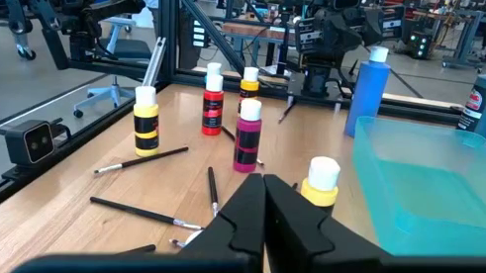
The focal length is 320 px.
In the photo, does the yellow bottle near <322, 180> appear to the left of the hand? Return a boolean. false
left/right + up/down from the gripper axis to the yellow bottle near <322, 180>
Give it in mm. right 68mm, down 87mm
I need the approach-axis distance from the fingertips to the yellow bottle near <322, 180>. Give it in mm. 163mm
